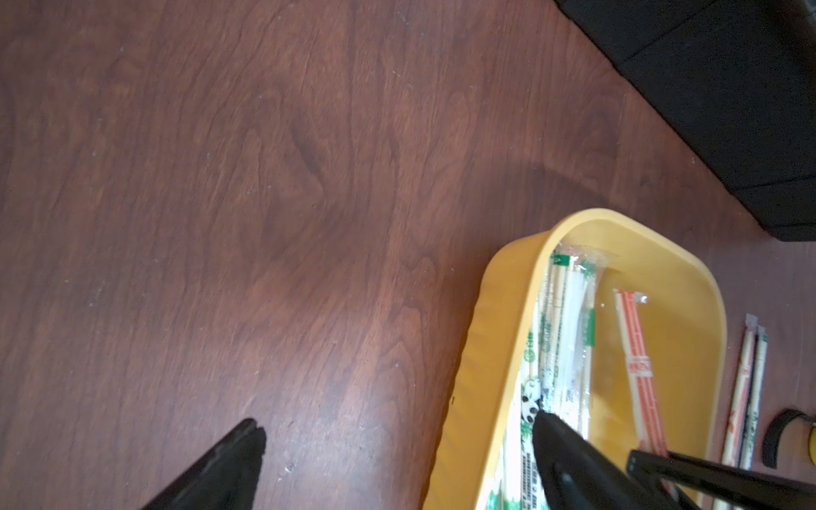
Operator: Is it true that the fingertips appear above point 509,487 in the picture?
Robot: Yes.
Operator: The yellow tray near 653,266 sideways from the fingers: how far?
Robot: Something like 16.8 centimetres right.
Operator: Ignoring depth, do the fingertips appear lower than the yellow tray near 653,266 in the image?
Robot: Yes.
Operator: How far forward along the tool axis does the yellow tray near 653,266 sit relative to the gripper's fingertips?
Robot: About 10.6 centimetres, forward only.
